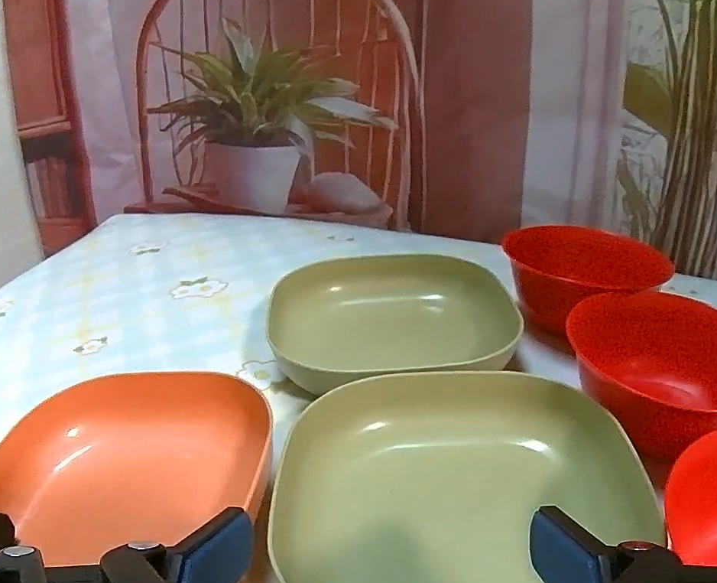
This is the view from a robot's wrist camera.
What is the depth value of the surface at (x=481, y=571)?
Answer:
~20.2 cm.
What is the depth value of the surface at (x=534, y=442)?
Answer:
~25.9 cm.
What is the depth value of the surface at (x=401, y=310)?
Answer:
~39.0 cm.
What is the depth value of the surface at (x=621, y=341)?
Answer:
~30.4 cm.
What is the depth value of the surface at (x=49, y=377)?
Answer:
~35.2 cm.
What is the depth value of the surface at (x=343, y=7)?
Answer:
~57.5 cm.
